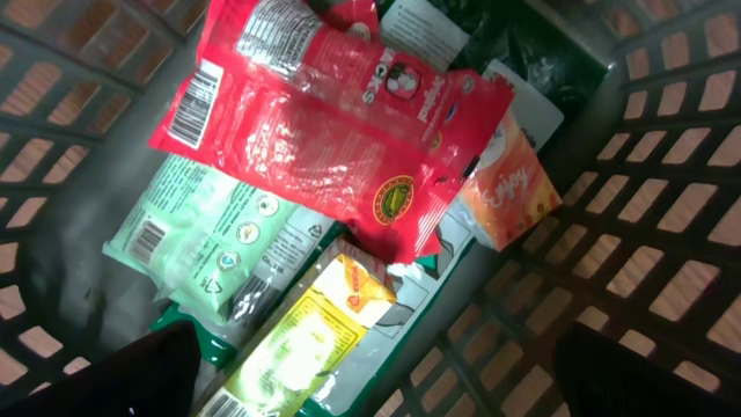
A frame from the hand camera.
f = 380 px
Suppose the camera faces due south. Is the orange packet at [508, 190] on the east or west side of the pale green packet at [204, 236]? west
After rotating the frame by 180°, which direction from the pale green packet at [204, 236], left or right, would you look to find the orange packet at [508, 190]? left
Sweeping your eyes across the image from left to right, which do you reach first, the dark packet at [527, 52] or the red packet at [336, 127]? the red packet
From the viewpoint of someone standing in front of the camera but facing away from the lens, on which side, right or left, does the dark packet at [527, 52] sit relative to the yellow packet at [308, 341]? right
